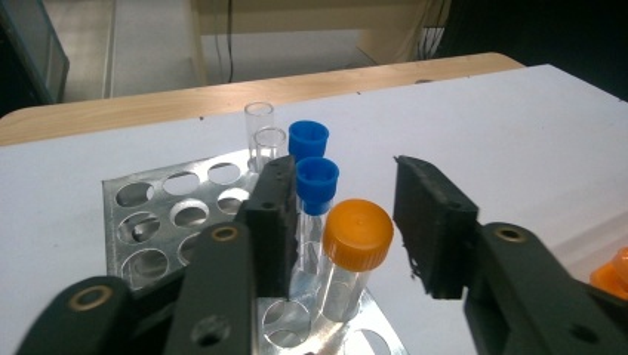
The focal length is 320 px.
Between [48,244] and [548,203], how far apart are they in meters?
0.42

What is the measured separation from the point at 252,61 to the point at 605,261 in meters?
1.99

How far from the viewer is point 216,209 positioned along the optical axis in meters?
0.17

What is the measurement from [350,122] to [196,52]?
52.54 inches

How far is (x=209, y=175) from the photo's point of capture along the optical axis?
18.4cm

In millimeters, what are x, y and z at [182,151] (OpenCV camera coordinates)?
(-123, -24, 304)

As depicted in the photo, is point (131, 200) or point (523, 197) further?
point (523, 197)

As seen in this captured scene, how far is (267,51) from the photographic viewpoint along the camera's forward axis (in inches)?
83.22

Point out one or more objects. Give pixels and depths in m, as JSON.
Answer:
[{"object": "orange-capped tube", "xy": [353, 252], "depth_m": 0.094}]

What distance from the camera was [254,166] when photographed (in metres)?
0.19

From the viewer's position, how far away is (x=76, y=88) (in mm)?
1600

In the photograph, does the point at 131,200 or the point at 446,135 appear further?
the point at 446,135

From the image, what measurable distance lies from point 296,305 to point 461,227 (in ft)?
0.28

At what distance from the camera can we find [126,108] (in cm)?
38.1

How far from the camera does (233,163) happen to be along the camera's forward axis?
0.19 m

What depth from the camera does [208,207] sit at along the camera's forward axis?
0.17 m

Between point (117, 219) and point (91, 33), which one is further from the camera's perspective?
point (91, 33)

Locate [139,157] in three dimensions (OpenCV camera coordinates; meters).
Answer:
(-0.157, -0.017, 0.291)
